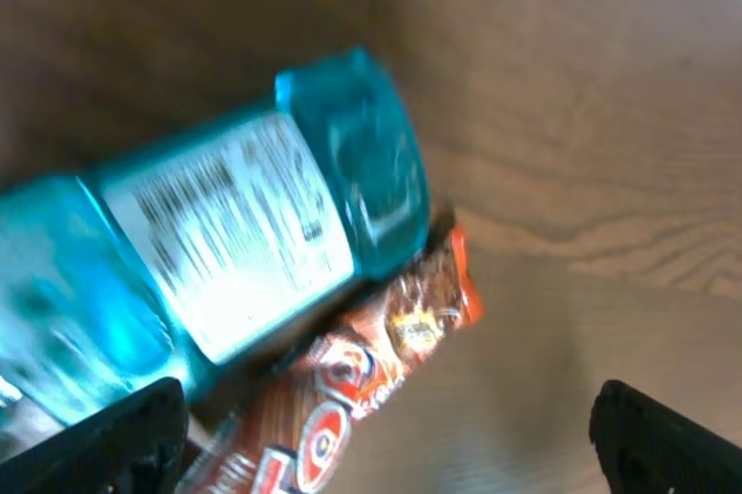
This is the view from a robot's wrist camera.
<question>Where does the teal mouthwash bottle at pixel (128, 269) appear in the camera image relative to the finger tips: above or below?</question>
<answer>In the camera image, the teal mouthwash bottle at pixel (128, 269) is above the finger tips.</answer>
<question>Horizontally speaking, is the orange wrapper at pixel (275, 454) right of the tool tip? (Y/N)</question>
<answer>N</answer>
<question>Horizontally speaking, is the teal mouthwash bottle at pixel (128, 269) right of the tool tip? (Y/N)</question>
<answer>N</answer>
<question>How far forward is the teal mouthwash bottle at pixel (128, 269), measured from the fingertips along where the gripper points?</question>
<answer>Still 3.0 centimetres.</answer>
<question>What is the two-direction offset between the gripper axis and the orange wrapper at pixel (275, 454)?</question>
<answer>The gripper should go 3.8 centimetres left and 5.9 centimetres down.</answer>
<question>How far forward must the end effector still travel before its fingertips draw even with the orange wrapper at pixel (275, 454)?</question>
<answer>3.5 centimetres along the approach axis.</answer>
